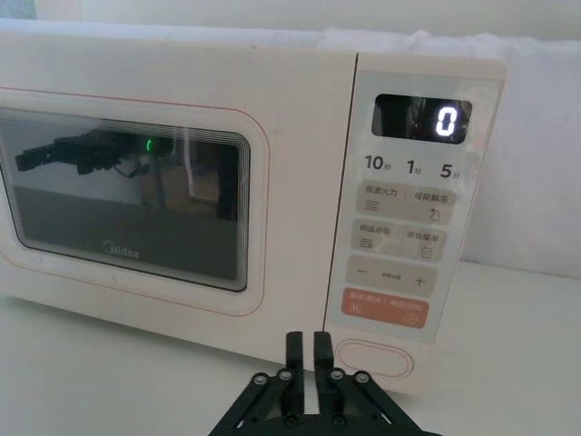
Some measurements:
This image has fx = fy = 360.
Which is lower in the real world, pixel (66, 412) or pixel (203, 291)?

Pixel (66, 412) is lower.

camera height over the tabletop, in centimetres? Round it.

The camera is at 24 cm.

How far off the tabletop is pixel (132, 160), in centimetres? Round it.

Its height is 17 cm.

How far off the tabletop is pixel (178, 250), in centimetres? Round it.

It's 10 cm up.

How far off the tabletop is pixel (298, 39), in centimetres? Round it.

Its height is 27 cm.

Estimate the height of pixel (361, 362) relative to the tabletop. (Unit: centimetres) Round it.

Its height is 4 cm.

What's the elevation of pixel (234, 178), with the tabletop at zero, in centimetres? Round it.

Its height is 17 cm.

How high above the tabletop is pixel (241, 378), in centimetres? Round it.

It's 0 cm up.

